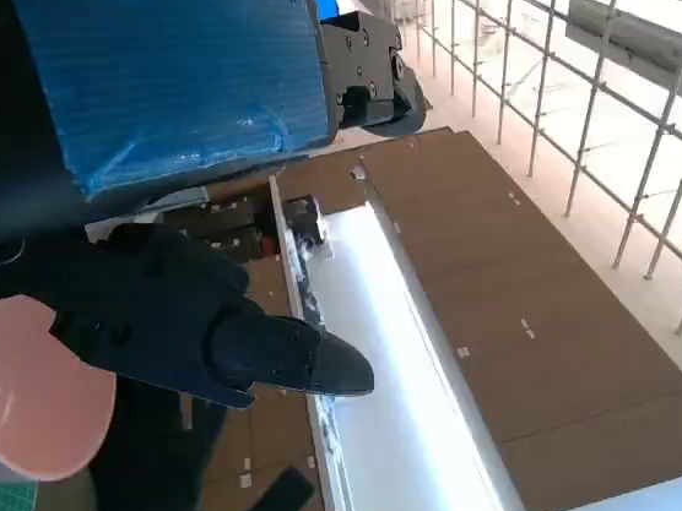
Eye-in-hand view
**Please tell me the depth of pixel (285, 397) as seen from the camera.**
around 7.3 ft

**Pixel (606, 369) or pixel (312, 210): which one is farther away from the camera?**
pixel (312, 210)

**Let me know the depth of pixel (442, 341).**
around 7.9 ft

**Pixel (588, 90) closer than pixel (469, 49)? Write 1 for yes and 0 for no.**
1

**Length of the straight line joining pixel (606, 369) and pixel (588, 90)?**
around 6.4 ft

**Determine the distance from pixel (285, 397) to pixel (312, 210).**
around 4.5 ft

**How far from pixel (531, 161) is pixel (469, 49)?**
around 4.4 ft

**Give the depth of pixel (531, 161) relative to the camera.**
around 11.8 ft

